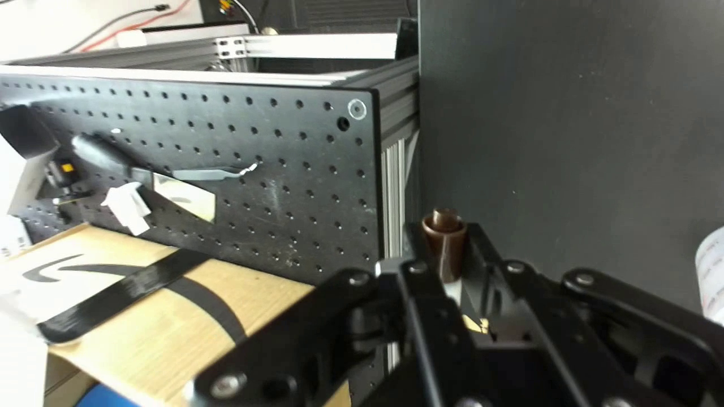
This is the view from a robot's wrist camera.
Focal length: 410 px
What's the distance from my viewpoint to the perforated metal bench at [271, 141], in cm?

34.3

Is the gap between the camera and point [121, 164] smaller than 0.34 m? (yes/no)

No.

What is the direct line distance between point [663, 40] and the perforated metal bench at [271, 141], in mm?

290

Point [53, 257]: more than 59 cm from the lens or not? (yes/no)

No.

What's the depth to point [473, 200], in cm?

38.9

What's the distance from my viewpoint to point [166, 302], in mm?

367

